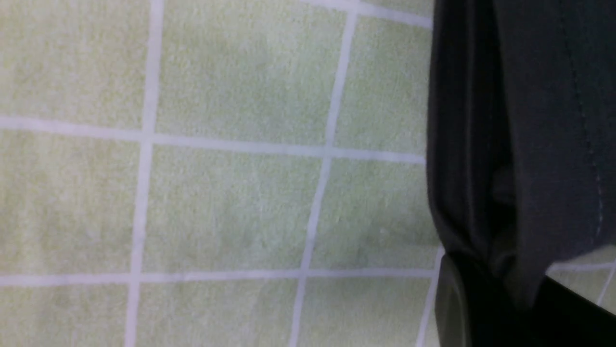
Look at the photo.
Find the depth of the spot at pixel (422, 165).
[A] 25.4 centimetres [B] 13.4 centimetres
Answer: B
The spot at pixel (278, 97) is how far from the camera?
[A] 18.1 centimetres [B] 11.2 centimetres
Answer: B
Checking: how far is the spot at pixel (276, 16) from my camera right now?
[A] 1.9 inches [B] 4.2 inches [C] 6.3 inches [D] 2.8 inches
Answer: B
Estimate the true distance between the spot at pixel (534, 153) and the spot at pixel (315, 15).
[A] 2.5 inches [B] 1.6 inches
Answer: A
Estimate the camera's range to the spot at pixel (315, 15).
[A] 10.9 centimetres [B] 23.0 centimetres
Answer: A
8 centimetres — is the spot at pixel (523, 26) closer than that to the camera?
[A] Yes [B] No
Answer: B
